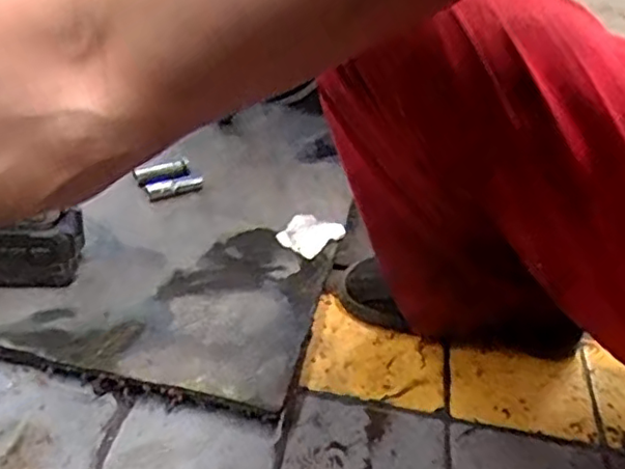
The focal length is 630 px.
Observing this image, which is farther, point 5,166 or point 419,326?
point 419,326

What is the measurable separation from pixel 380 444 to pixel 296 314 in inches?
6.78

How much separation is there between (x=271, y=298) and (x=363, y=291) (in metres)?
0.105

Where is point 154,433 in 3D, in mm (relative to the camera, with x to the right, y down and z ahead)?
(-145, 183, 585)

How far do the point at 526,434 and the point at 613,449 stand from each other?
0.273 feet

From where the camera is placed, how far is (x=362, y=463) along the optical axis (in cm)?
57.7

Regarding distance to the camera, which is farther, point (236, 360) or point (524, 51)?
point (236, 360)

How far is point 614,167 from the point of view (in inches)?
16.08

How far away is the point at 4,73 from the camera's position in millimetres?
248

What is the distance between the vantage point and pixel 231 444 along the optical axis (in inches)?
22.83

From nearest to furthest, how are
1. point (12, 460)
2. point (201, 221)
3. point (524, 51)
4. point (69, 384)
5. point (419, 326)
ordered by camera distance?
point (524, 51) < point (12, 460) < point (69, 384) < point (419, 326) < point (201, 221)

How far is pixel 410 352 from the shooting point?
691 mm

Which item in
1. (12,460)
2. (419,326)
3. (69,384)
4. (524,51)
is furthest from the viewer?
(419,326)

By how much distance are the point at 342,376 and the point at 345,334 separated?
60mm

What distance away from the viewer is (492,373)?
680 millimetres

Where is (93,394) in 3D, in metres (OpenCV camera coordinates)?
(-0.210, 0.154, 0.608)

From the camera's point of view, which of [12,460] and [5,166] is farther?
[12,460]

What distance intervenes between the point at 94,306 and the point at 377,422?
321 mm

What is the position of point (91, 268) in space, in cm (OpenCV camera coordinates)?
(-24.9, 3.8, 71.6)

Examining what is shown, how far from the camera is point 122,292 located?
0.699 m

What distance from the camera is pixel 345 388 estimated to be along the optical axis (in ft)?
2.114

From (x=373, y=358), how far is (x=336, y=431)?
0.340 ft

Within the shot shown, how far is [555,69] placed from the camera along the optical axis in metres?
0.398
